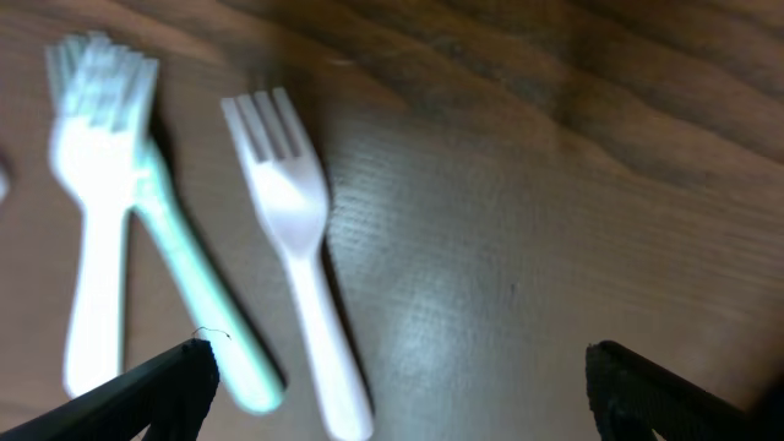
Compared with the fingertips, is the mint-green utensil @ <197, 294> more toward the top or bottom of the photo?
top
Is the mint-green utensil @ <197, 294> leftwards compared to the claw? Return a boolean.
true
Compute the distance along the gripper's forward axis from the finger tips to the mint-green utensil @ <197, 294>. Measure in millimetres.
58
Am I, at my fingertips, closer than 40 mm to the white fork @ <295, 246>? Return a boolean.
false
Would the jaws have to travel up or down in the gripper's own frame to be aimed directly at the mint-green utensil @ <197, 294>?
down
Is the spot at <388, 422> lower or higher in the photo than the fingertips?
lower
